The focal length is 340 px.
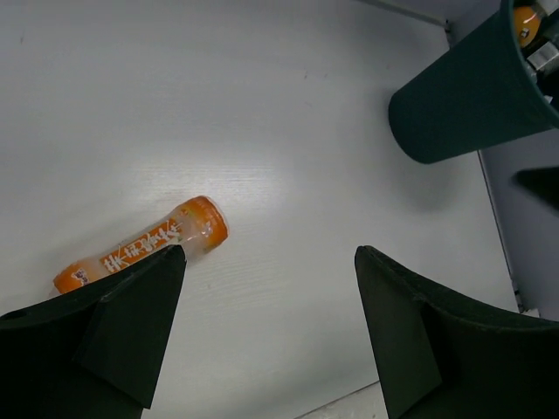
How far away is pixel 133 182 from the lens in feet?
1.339

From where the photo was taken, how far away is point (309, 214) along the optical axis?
1.710 ft

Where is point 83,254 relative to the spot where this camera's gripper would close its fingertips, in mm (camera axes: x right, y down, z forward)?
(-210, 27, 218)

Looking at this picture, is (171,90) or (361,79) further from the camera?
(361,79)

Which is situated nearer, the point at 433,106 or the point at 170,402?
the point at 170,402

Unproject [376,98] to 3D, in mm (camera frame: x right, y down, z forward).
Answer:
(179, -222, 649)

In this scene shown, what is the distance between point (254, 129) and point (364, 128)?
22.3cm

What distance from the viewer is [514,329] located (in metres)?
0.050

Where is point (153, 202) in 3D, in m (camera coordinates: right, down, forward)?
(-0.157, -0.015, 0.415)

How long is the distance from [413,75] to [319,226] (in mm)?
435

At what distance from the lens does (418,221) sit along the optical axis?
63.6 cm

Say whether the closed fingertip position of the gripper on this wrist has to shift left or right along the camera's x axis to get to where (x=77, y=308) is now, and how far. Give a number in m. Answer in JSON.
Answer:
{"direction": "left", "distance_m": 0.042}

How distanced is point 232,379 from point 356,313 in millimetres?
212

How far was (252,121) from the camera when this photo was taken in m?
0.506

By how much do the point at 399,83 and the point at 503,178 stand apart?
1.165 ft

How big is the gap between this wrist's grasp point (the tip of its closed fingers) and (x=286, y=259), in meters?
0.340

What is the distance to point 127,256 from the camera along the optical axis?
336mm

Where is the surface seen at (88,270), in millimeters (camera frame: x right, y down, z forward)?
(-179, 52, 314)

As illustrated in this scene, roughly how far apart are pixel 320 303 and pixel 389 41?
56.2 cm

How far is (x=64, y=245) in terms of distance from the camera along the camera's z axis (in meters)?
0.361

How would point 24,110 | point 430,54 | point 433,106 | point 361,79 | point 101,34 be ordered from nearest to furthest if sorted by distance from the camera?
point 24,110, point 101,34, point 433,106, point 361,79, point 430,54

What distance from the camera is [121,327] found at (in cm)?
9.2

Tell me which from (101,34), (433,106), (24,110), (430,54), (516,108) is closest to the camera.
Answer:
(24,110)

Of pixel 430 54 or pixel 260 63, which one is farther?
pixel 430 54

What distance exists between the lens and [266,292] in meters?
0.462

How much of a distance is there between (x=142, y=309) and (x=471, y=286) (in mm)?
714

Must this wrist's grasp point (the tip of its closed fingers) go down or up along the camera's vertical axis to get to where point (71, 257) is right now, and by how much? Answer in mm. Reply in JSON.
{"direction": "down", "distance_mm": 29}
